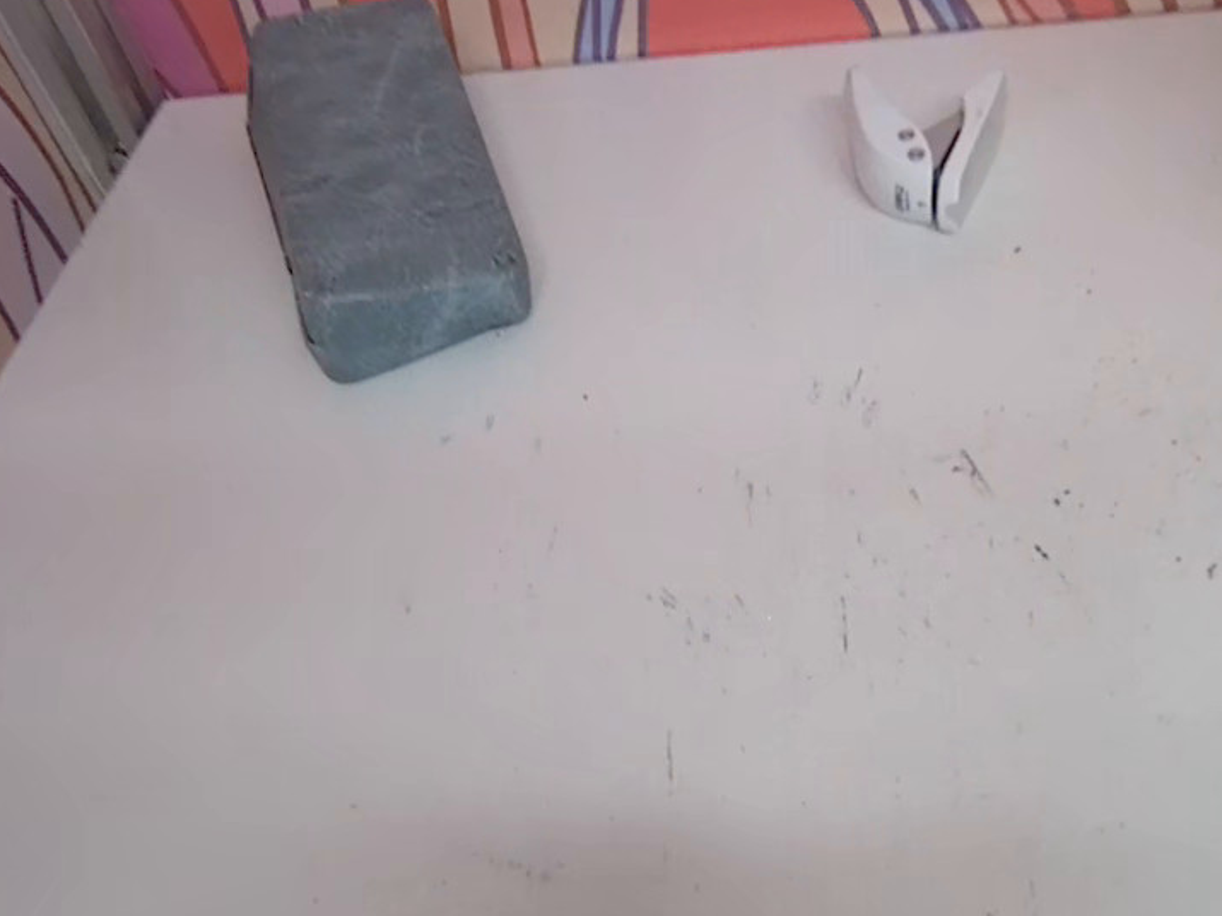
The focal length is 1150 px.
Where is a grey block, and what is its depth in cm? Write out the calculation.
Pixel: (390, 185)
Edge pixels: (270, 212), (490, 151)
Span in pixels = √((490 - 270)² + (212 - 151)²) = 228 px
Actual span ≈ 7.0 cm
Distance from the camera = focal length · actual span / span in pixels = 1150 · 7.0 / 228 = 35.3 cm
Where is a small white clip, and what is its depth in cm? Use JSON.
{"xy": [923, 149], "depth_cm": 34.9}
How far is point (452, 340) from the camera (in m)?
0.347
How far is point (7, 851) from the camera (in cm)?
26.8
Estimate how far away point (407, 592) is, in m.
0.300
